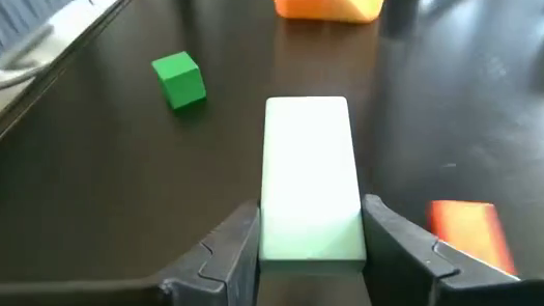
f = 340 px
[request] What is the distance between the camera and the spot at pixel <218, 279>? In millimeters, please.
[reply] Around 59 millimeters.
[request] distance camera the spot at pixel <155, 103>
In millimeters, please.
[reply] The camera is 293 millimeters from the spot at pixel <155, 103>.
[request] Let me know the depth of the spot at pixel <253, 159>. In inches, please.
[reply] Depth: 9.6 inches.
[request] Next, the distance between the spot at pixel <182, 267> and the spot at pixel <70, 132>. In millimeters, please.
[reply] approx 260 millimeters
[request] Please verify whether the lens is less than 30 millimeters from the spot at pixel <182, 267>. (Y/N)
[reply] N
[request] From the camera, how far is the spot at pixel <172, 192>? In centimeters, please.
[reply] About 23.0 centimeters from the camera.
